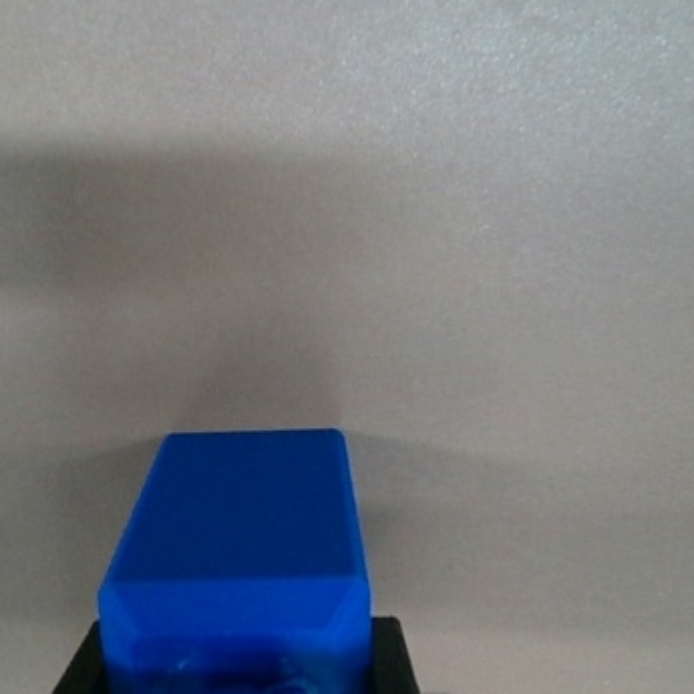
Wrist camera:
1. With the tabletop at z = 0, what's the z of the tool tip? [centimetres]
4.5
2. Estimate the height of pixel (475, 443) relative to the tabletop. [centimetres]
0.0
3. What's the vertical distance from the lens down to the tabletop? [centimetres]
17.8
